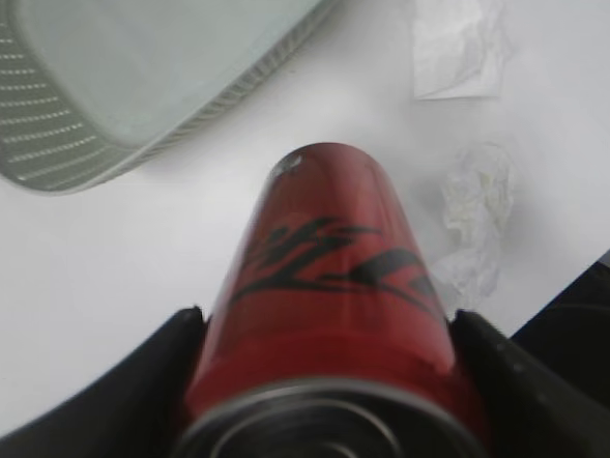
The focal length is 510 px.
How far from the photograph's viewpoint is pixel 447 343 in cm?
10.3

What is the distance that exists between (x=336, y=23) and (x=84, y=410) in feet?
0.84

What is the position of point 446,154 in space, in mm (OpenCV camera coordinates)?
(84, -44, 298)

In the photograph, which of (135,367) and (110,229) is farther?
(110,229)

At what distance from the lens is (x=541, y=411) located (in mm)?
77

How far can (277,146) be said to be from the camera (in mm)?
298

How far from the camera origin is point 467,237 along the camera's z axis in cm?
29.0

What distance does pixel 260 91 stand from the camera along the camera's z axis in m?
0.29

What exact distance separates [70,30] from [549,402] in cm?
30.1

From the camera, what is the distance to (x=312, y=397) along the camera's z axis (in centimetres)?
7.6

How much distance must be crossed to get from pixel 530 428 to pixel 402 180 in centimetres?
23.3

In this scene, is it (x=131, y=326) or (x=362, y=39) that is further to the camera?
(x=131, y=326)

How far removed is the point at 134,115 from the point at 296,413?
0.839ft

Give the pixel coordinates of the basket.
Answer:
(140,137)

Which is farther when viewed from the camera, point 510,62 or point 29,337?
point 29,337

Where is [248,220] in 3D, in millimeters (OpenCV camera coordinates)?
(-34, -5, 307)

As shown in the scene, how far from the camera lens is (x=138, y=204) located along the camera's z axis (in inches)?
12.05

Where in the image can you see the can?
(336,261)

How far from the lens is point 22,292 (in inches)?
12.46
